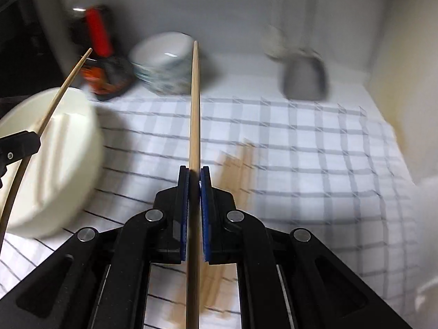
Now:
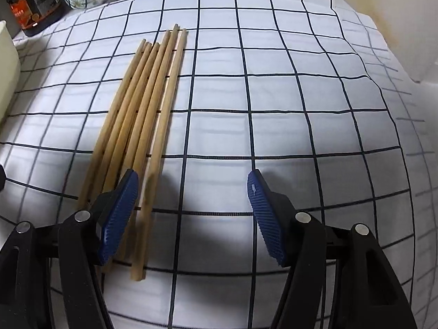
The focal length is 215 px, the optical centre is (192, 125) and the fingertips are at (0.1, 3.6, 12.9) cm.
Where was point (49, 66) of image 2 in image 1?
[132, 151]
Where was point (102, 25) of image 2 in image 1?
[181, 122]
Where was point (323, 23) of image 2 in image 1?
[353, 140]
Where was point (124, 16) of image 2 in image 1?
[201, 118]
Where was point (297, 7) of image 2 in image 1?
[335, 125]
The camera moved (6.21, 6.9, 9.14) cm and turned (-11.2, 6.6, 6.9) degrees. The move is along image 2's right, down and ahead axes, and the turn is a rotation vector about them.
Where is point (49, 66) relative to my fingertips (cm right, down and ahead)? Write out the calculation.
Same point in image 1: (132, 151)
Lens distortion: too large to triangulate
Depth by eye ~ 23.7 cm
Right of the camera ~ -19.6 cm
Down from the camera ~ -8.0 cm
From the fingertips = (right, down, depth) - fingertips = (-19.6, -8.0, 23.7) - (0.1, 3.6, 12.9) = (-19.7, -11.6, 10.8) cm
Is that point where the fingertips would close? no
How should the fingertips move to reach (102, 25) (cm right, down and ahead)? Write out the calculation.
Same point in image 1: (181, 122)
Lens distortion: too large to triangulate
Depth by eye ~ 25.6 cm
Right of the camera ~ -12.6 cm
Down from the camera ~ -13.9 cm
From the fingertips = (right, down, depth) - fingertips = (-12.6, -13.9, 25.6) - (0.1, 3.6, 12.9) = (-12.7, -17.5, 12.7) cm
Is that point where the fingertips would close? no
